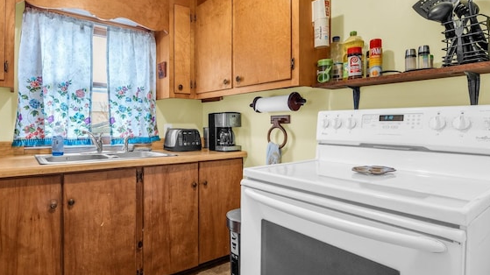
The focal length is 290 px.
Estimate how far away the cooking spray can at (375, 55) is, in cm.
144.0
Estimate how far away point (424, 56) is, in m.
1.254
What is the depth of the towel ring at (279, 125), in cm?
202.9
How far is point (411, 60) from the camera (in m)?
1.290
